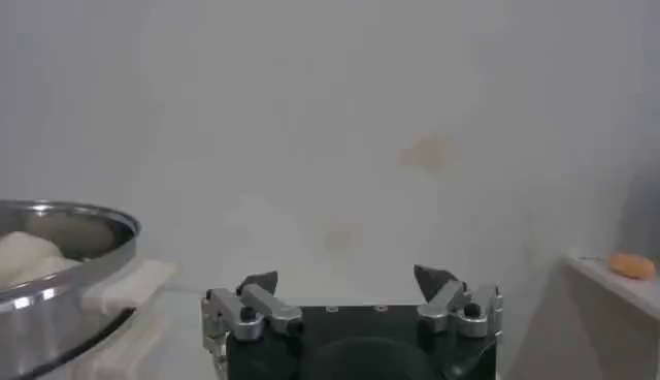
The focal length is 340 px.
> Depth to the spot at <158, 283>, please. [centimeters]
31.5 cm.
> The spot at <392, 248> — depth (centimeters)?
65.6 cm.
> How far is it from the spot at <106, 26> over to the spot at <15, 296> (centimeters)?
55.8 cm.
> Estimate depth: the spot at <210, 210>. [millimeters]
650 mm.
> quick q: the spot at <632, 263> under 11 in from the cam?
No.
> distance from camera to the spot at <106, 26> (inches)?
23.5 in.
